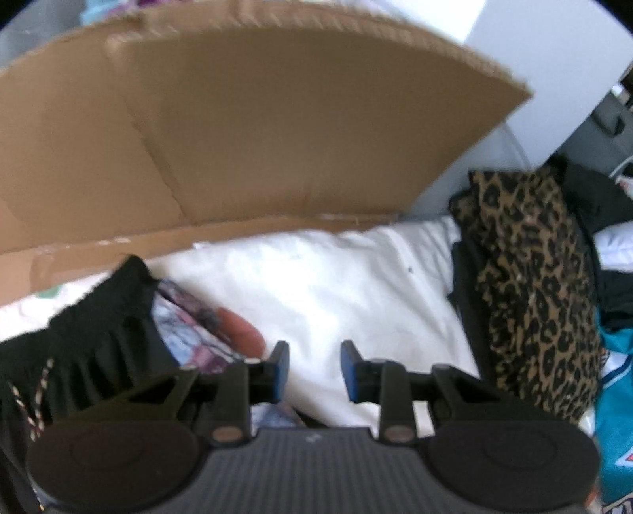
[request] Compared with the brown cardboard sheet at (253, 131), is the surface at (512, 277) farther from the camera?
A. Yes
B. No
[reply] A
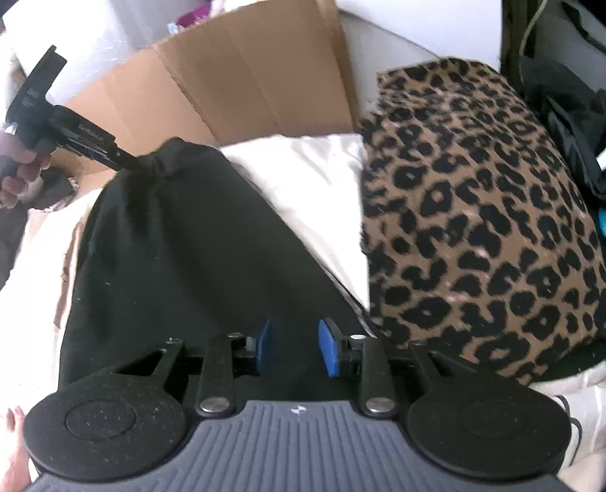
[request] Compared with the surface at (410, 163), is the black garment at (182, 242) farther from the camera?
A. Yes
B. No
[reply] A
